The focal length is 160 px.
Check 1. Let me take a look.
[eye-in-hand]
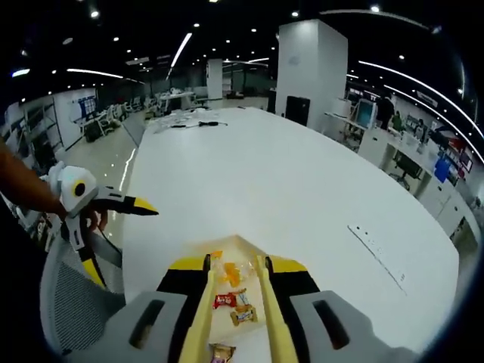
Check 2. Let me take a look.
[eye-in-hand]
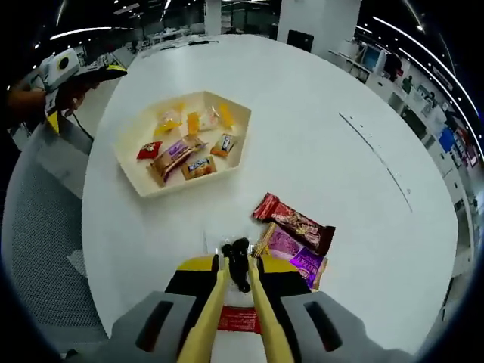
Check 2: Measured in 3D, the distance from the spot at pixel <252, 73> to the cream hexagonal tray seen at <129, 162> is 16.3 inches.
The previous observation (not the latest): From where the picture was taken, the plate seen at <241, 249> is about 12.5 inches away.
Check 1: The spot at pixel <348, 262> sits 11.1 inches from the camera.
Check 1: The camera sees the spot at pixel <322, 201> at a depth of 18.0 inches.
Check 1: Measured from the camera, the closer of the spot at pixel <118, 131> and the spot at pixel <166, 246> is the spot at pixel <166, 246>.
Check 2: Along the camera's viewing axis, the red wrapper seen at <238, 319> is 4.4 inches out.
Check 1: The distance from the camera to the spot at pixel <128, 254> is 11.4 inches.
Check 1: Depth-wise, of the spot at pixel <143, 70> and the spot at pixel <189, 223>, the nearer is the spot at pixel <189, 223>.
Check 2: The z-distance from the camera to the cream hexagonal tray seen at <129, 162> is 8.0 inches.
